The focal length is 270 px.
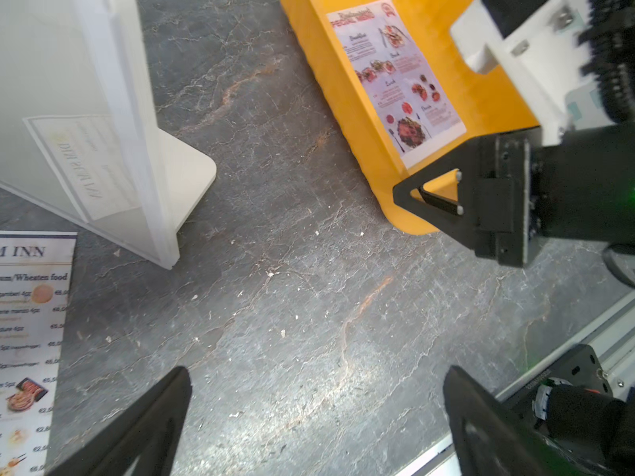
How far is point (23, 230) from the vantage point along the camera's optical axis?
0.22 meters

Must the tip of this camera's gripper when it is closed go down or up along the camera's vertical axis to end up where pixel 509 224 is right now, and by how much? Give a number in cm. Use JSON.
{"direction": "up", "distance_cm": 5.5}

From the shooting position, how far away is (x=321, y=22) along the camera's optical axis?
9.92 inches

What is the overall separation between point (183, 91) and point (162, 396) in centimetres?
28.7

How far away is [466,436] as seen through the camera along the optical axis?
0.279 feet

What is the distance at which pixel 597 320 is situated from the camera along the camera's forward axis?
1.259 feet

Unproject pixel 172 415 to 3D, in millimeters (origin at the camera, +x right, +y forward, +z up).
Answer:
(-46, 86, -53)

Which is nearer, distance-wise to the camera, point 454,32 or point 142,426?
point 142,426

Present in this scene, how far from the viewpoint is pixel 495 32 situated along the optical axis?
15.0 centimetres

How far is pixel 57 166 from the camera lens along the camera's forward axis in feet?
0.51

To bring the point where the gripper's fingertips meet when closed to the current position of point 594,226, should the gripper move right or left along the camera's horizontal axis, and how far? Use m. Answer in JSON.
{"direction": "right", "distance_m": 0.135}

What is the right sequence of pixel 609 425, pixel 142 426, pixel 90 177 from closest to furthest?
pixel 142 426, pixel 90 177, pixel 609 425

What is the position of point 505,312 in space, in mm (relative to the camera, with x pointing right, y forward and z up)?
(234, 339, -87)

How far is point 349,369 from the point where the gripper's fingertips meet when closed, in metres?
0.20

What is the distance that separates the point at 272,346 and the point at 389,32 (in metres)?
0.40

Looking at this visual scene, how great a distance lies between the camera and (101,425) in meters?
0.21

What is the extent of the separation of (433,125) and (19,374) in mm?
477

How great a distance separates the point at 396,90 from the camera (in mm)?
347

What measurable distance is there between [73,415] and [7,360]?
2.46 inches

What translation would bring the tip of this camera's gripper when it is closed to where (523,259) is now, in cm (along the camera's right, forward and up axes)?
(11.0, 4.6, 3.7)

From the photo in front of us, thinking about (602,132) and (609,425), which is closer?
(602,132)

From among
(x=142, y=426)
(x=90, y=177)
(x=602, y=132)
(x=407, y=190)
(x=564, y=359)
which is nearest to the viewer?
(x=142, y=426)

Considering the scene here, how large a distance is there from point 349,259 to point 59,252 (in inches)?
10.34

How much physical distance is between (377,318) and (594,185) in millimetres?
205

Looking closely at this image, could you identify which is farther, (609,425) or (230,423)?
(609,425)

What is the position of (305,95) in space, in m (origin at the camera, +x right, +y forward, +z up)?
(-0.014, 0.314, 0.159)

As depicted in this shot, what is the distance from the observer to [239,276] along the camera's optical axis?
0.26 meters
